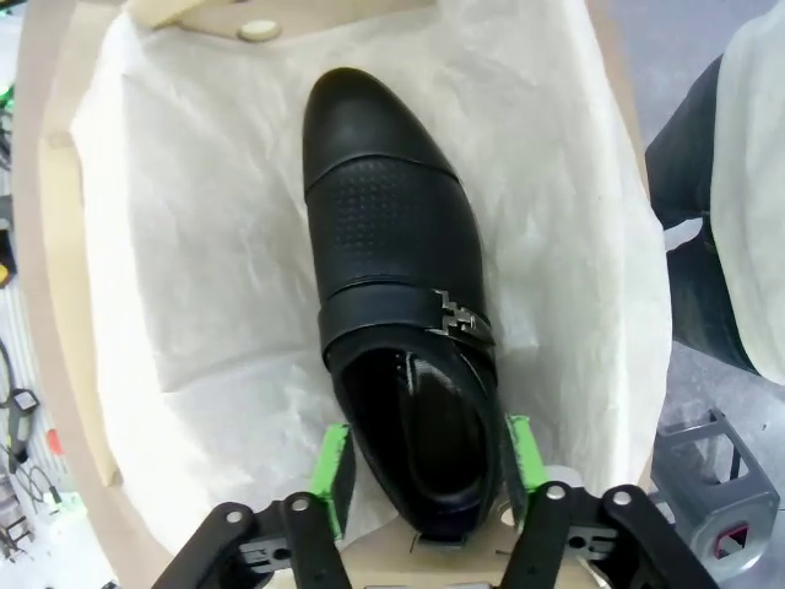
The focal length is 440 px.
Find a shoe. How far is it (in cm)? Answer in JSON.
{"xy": [405, 328], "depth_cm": 19.3}
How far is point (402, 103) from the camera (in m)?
0.243
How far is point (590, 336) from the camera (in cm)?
15.3
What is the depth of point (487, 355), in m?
0.208
